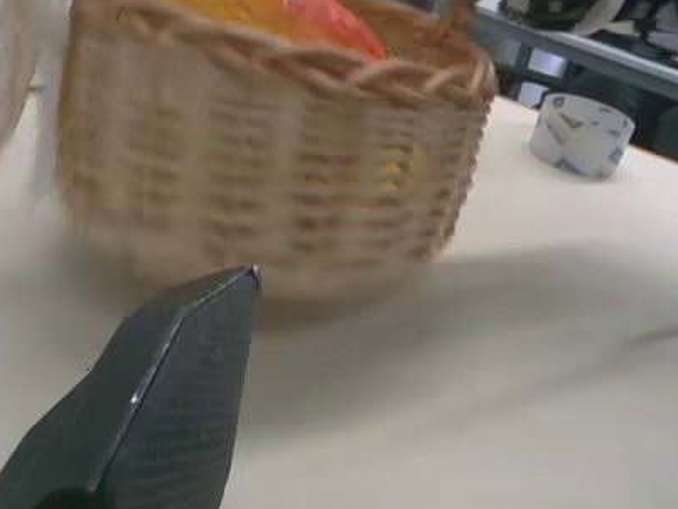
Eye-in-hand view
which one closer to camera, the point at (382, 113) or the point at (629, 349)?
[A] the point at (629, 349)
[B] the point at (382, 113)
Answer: [B]
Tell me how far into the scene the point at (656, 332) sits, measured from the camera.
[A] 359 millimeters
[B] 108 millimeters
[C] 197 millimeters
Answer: [A]
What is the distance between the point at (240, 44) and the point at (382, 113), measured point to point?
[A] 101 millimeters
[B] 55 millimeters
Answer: [B]
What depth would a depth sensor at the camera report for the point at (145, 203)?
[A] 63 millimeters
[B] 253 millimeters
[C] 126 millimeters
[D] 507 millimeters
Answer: [B]
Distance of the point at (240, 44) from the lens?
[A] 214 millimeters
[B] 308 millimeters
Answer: [A]
